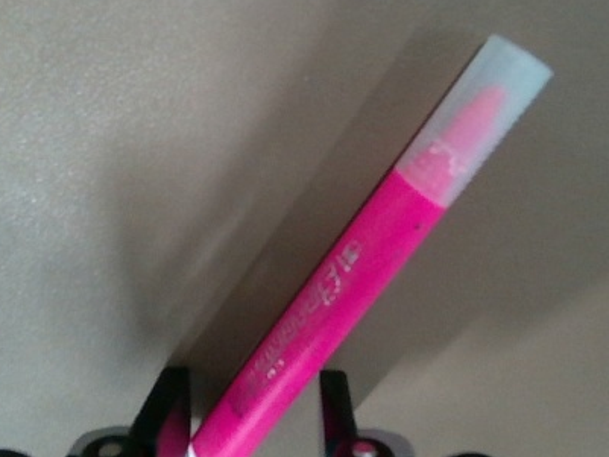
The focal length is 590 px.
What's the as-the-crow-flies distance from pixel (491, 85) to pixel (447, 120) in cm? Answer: That's roughly 1.2 cm.
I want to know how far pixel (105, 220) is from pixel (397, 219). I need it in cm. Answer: It's about 6.7 cm.
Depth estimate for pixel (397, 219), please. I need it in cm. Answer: It's 13.0 cm away.
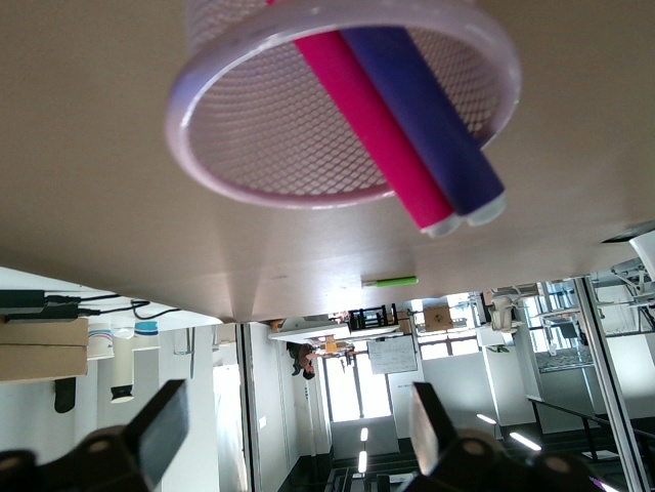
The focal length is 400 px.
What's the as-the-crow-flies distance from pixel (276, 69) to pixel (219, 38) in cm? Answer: That's roughly 6.8 cm.
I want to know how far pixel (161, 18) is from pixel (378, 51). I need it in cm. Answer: It's about 12.5 cm.
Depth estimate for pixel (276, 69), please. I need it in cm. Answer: It's 13.6 cm away.
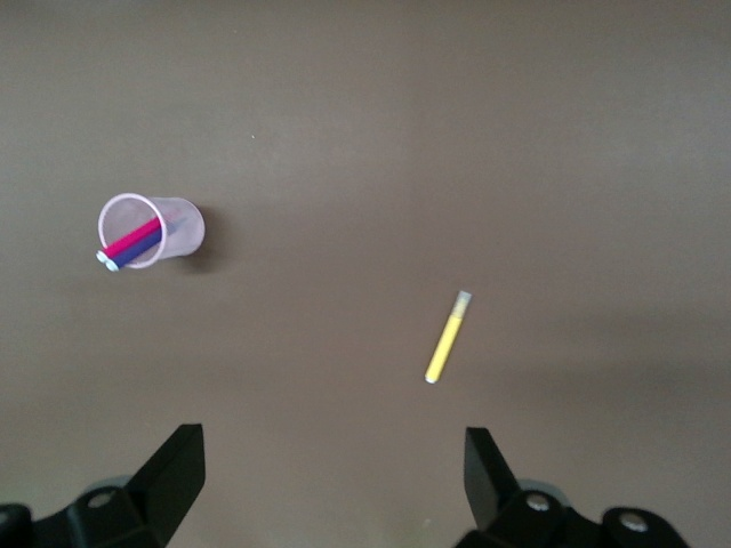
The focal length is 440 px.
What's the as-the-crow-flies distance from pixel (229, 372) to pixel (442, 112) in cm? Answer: That's roughly 46.9 cm.
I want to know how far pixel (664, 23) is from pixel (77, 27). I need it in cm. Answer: It's about 74.6 cm.
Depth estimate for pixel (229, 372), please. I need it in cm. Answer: It's 65.1 cm away.
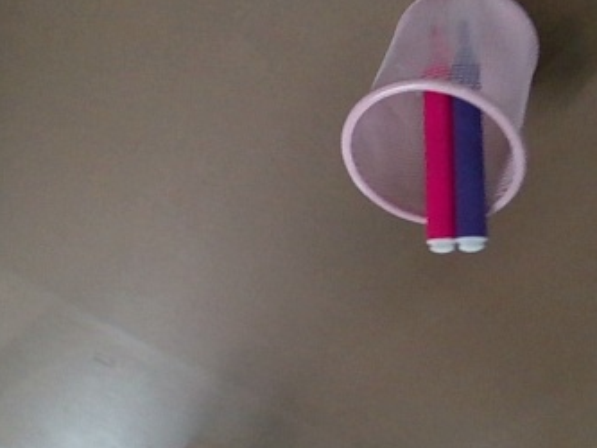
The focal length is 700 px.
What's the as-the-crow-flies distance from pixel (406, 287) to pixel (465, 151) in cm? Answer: That's roughly 24.3 cm.
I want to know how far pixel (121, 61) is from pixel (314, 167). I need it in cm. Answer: It's about 15.5 cm.
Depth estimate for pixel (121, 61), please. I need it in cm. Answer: It's 49.4 cm away.
